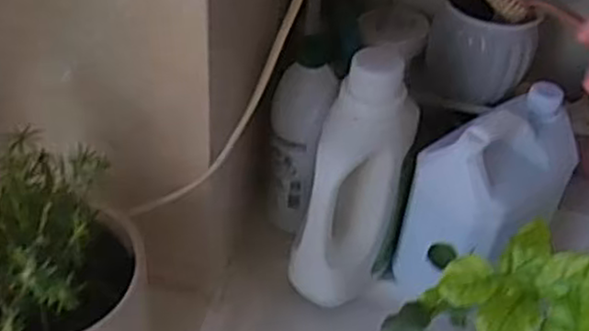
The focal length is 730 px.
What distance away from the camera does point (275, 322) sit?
0.746m

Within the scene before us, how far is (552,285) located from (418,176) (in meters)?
0.365

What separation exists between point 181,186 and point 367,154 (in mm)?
167

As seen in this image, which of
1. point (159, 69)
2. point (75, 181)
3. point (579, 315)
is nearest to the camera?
point (579, 315)

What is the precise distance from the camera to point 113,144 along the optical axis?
0.622 m

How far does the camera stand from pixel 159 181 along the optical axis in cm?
63.3

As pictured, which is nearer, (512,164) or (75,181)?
(75,181)

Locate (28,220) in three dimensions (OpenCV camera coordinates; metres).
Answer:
(-0.196, 0.040, 0.526)

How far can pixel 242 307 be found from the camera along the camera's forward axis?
74.5 cm

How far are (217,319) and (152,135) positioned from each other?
0.215 metres

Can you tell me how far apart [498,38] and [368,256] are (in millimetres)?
252

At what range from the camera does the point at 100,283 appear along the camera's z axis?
1.958ft

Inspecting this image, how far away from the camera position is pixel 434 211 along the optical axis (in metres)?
0.688

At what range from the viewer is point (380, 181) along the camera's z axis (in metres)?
0.685

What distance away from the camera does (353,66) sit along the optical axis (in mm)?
653

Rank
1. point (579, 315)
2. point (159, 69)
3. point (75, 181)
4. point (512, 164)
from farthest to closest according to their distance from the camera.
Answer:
point (512, 164)
point (159, 69)
point (75, 181)
point (579, 315)

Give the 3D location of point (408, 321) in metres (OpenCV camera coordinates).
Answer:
(0.059, 0.082, 0.387)

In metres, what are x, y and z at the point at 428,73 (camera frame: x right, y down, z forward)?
(0.145, -0.100, 0.817)

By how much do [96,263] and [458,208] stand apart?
1.051ft

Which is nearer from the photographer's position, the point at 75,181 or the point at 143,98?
the point at 75,181

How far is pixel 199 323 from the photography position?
0.717 m

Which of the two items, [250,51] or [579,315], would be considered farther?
[250,51]

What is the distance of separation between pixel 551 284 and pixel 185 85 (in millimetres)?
358
